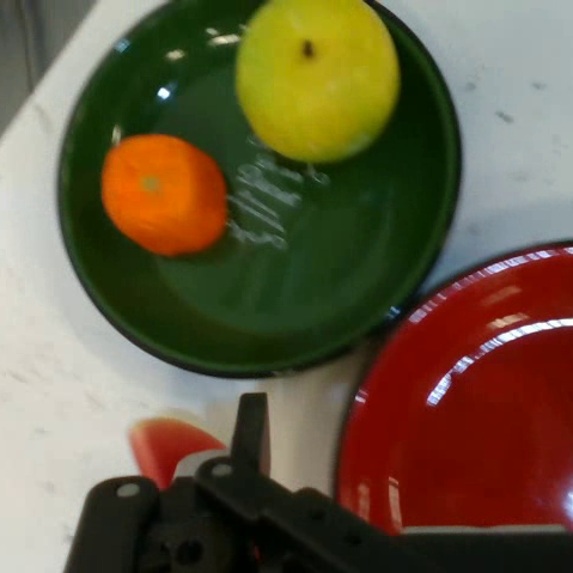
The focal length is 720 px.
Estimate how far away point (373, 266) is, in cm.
38.9
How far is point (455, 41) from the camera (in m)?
0.408
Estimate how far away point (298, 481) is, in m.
0.383
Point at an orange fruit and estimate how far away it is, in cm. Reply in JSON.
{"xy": [164, 188], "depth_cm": 37.4}
